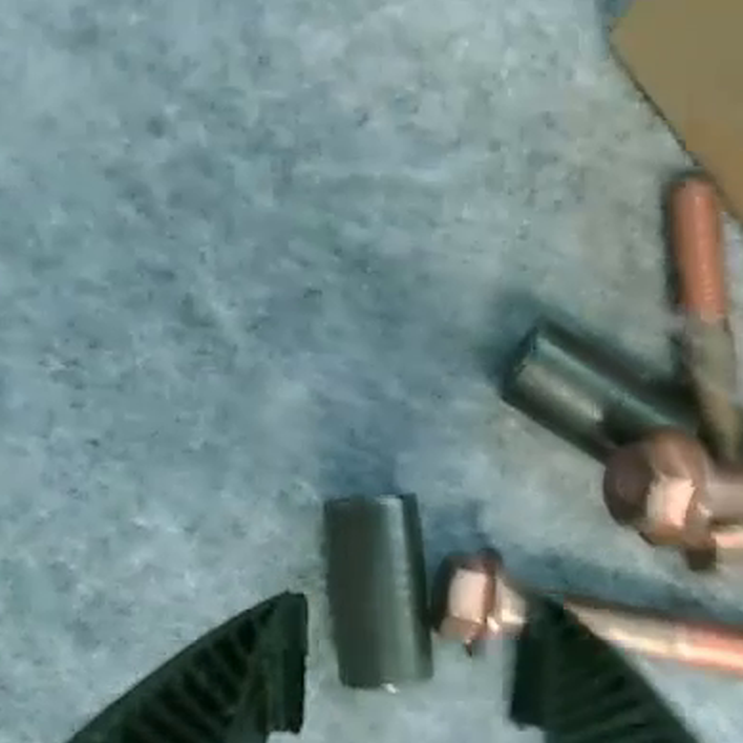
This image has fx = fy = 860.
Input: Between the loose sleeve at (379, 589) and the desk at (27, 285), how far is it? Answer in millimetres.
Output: approximately 87 mm
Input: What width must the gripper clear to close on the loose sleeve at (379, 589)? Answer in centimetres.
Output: approximately 1.8 cm
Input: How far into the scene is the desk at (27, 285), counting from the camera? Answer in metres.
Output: approximately 0.163 m
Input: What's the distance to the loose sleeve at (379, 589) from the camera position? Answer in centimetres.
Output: approximately 15.4 cm
